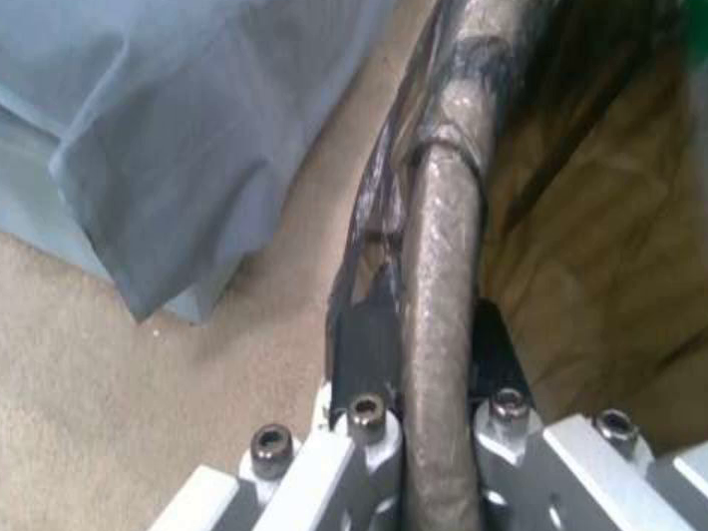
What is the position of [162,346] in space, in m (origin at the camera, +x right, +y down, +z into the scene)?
(-0.217, 0.069, 0.554)

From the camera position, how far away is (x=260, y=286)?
603 mm

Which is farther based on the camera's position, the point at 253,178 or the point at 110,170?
the point at 253,178

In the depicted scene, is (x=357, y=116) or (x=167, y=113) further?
(x=357, y=116)

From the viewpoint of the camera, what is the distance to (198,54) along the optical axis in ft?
1.182

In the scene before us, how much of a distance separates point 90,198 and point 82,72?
6.3cm

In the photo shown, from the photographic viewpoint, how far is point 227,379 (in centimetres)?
52.9

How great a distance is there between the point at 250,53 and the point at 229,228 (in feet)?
0.367

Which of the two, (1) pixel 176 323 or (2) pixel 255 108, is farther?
(1) pixel 176 323

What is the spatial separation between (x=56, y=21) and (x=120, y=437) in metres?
0.298

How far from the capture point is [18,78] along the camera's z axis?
1.116 ft

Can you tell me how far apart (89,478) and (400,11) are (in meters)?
0.841

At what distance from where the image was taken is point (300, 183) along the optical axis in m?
0.707

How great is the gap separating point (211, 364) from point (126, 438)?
10.0 centimetres

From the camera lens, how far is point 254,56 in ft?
1.334

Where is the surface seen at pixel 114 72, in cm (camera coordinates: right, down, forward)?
(-15.8, -9.5, 32.6)

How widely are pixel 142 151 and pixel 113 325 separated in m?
0.274

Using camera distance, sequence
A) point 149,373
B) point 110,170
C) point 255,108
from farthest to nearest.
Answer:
1. point 149,373
2. point 255,108
3. point 110,170

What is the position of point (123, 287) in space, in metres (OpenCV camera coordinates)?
(-0.182, 0.013, 0.388)

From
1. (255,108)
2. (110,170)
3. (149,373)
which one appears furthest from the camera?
(149,373)

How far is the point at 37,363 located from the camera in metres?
0.532

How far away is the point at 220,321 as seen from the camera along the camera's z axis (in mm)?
576

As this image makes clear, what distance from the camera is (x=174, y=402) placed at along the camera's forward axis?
513 mm
